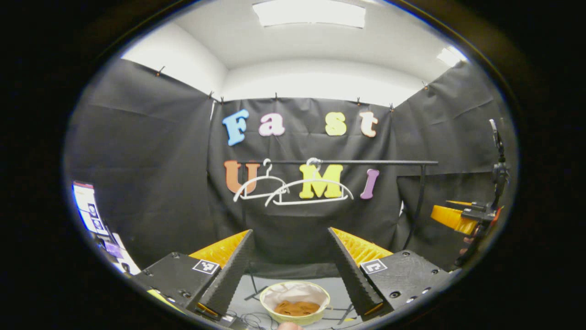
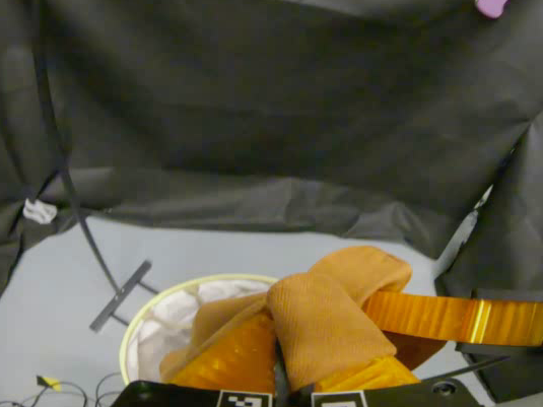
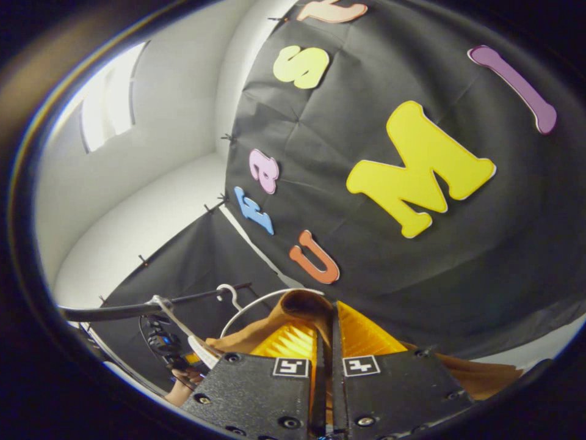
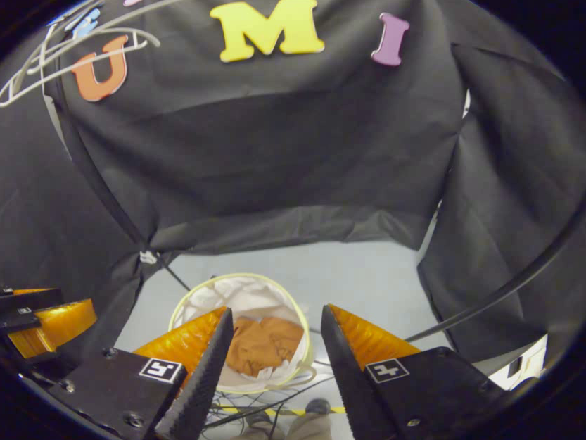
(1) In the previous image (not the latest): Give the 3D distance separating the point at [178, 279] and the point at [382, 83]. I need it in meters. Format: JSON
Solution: {"value_m": 1.436}
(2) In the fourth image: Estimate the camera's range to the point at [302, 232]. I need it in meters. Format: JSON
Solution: {"value_m": 1.155}
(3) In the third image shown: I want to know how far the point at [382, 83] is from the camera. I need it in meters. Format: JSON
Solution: {"value_m": 0.332}
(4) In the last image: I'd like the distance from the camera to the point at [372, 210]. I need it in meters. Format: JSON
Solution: {"value_m": 1.065}
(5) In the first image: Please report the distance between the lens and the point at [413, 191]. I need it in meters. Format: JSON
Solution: {"value_m": 0.834}
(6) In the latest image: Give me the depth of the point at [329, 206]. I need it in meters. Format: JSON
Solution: {"value_m": 1.075}
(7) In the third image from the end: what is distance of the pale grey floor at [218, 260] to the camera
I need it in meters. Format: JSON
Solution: {"value_m": 1.184}
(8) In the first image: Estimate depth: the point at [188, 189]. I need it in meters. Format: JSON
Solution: {"value_m": 0.913}
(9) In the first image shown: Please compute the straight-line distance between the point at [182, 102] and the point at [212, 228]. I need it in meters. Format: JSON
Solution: {"value_m": 1.255}
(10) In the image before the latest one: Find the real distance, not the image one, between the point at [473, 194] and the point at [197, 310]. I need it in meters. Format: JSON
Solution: {"value_m": 1.409}
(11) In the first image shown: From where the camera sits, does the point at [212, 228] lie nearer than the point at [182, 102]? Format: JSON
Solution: {"value": false}
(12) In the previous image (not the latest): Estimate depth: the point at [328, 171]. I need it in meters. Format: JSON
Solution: {"value_m": 0.597}
